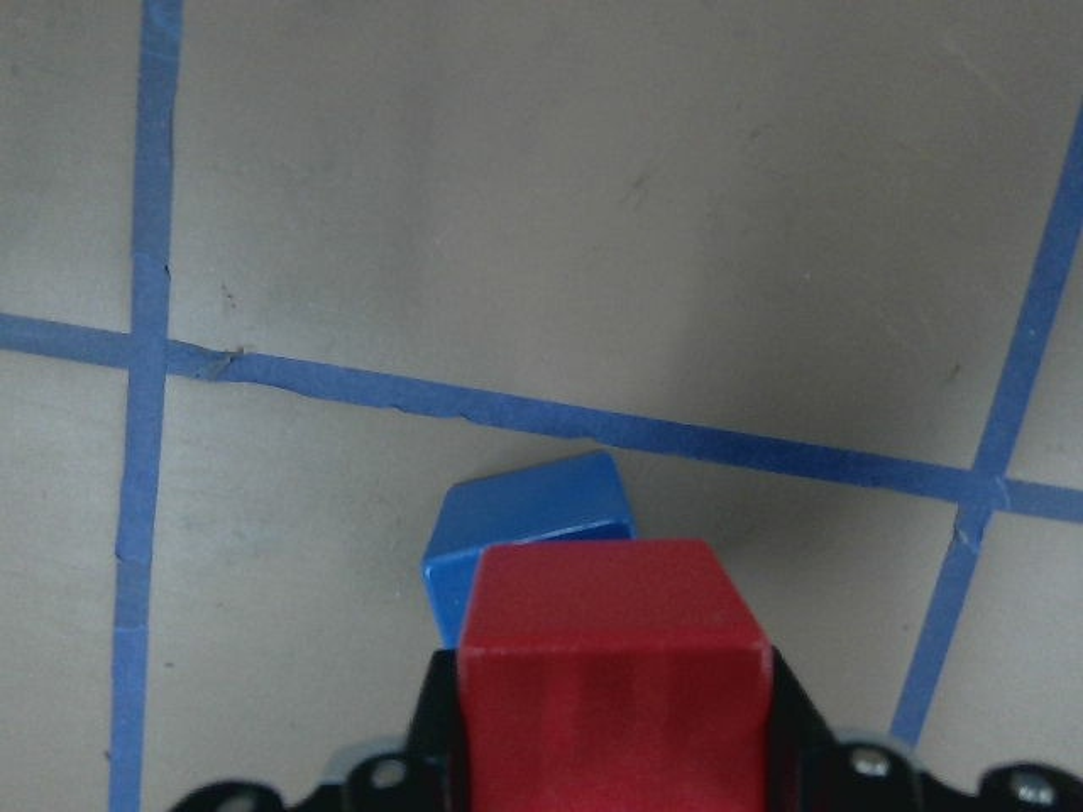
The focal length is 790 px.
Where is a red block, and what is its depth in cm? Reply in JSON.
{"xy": [615, 658], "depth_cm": 12.6}
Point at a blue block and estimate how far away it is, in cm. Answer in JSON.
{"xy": [572, 498], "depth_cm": 19.0}
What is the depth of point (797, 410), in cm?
21.9
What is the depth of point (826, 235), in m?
0.207
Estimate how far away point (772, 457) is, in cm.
22.2
